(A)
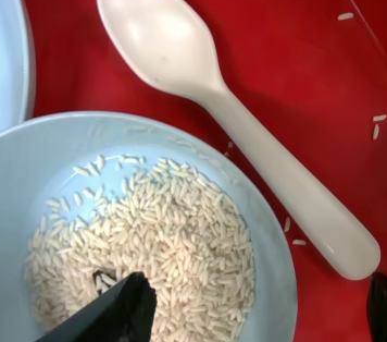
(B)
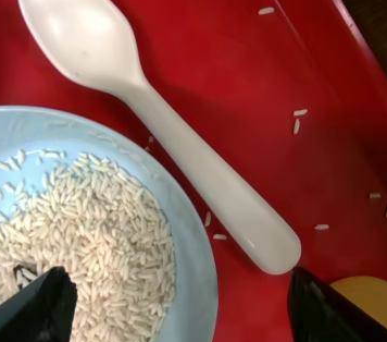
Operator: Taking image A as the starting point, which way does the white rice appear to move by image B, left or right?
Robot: Left
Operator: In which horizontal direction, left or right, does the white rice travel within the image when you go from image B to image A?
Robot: Right
